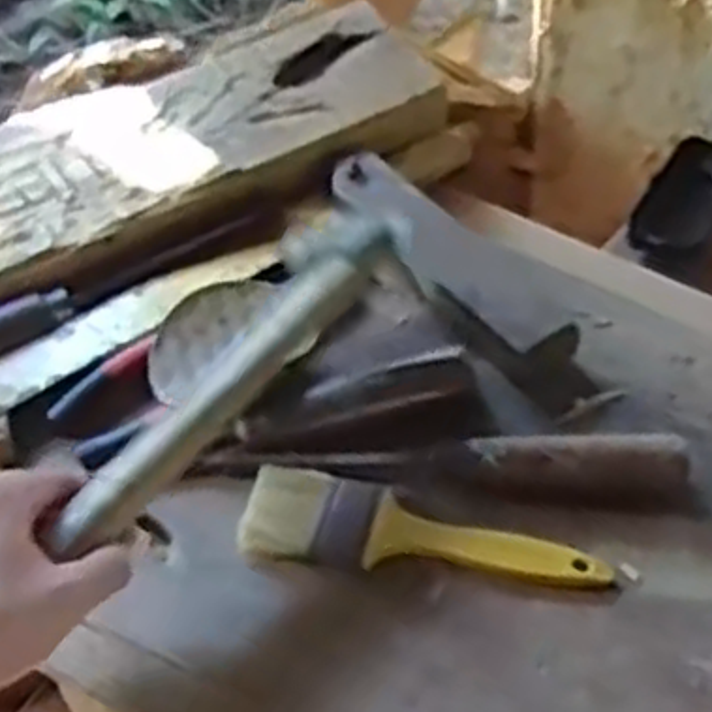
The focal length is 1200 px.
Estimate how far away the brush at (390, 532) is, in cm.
58.8
